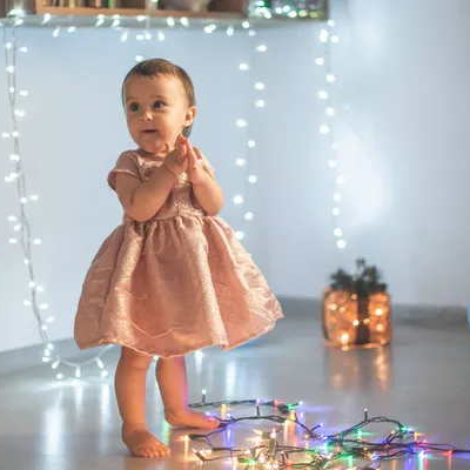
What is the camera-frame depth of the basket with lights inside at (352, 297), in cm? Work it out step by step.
Edge pixels: (358, 258), (358, 346)
Physical size across the line of sight ≈ 30.0 cm
Size in pixels = 346 − 258 = 88 px
Focal length ≈ 1110 px
Depth = focal length × physical size ÷ size in pixels = 1110 × 30.0 ÷ 88 = 378.4 cm
